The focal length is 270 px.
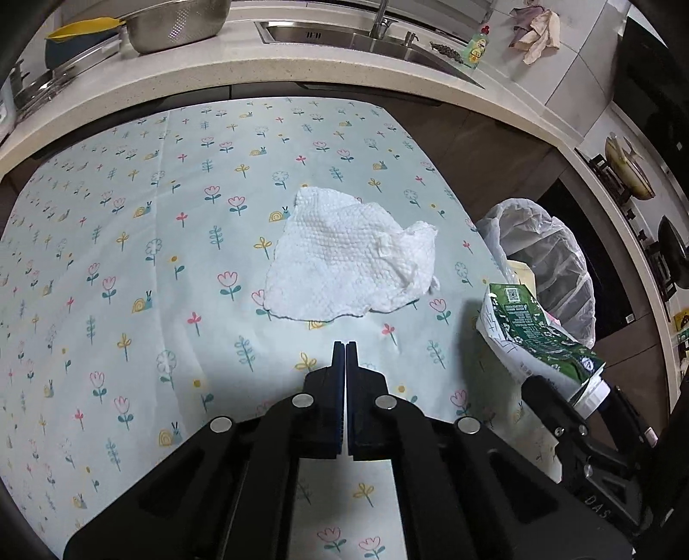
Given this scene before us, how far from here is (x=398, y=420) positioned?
0.230 ft

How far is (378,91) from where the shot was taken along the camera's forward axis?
1.243 ft

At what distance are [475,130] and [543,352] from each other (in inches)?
24.30

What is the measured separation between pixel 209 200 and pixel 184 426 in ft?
0.610

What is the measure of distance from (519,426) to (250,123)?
0.441 meters

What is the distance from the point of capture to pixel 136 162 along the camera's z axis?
21.5cm

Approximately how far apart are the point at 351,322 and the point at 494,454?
5.52 inches

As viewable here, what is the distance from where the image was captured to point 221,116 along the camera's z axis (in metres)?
0.279

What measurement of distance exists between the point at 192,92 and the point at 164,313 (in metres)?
0.336

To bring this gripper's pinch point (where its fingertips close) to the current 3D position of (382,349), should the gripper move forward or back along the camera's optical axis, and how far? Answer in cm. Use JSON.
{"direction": "forward", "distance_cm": 5.1}

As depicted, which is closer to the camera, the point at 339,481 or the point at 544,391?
the point at 544,391

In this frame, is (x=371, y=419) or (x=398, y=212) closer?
(x=371, y=419)

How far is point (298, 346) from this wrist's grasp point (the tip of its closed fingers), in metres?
0.051

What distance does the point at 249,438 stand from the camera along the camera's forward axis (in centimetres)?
6.8

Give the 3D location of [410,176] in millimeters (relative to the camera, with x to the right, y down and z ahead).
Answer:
(75, -120, 286)

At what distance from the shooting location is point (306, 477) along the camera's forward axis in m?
0.130

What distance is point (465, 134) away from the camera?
543 mm

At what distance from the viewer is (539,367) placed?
12.1 centimetres

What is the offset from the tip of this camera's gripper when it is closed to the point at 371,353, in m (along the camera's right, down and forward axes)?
(0.018, 0.016, 0.048)

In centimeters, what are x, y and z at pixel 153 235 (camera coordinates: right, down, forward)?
(-16.5, -3.8, 18.1)

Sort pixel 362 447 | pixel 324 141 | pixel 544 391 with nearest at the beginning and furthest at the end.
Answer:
pixel 362 447
pixel 544 391
pixel 324 141

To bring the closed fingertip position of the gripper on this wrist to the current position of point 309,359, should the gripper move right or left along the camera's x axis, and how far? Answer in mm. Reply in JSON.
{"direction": "left", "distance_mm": 23}

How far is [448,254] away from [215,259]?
0.205 meters

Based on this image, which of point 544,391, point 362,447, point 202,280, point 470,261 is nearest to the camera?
point 362,447

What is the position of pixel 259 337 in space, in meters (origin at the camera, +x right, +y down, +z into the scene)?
(-0.057, 0.038, 0.167)

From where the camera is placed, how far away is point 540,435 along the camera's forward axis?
0.169 meters
